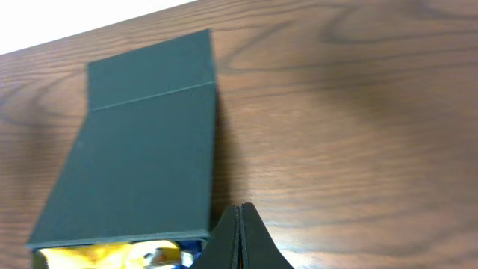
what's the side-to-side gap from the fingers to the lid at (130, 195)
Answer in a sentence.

Relative to the jaws, the side-to-side position of the lid at (130, 195) is 10.9 centimetres to the left.

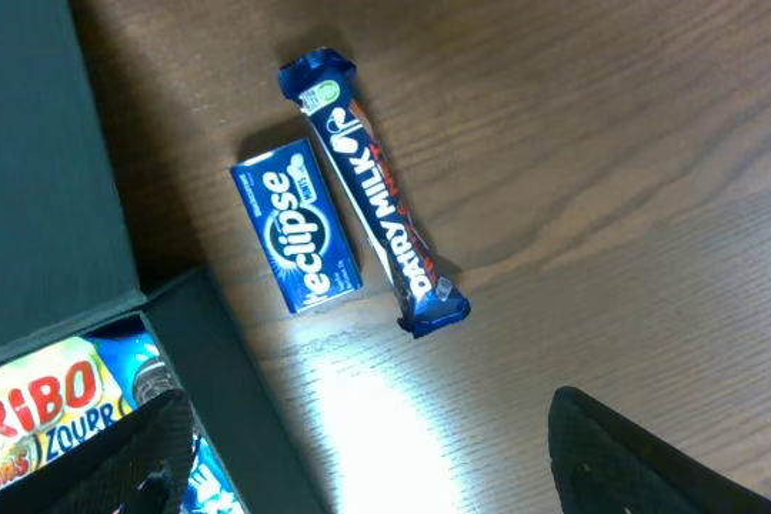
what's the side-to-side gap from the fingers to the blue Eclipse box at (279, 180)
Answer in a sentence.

Relative to the jaws, the side-to-side position of the blue Eclipse box at (279, 180) is 4.1 centimetres to the left.

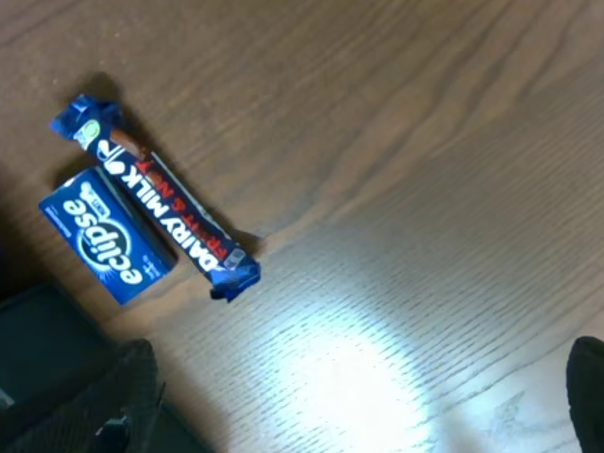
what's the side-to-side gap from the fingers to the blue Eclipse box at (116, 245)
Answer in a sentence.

Relative to the jaws, the side-to-side position of the blue Eclipse box at (116, 245) is 14.4 centimetres to the left.

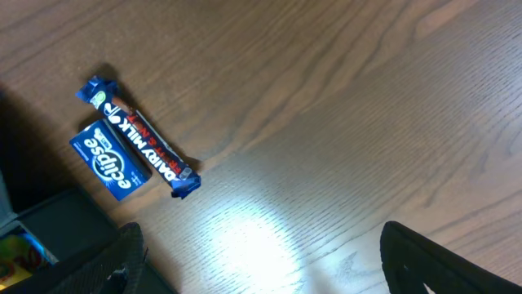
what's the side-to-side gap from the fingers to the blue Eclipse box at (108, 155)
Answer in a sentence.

Relative to the jaws, the side-to-side position of the blue Eclipse box at (108, 155) is 15.1 centimetres to the left.

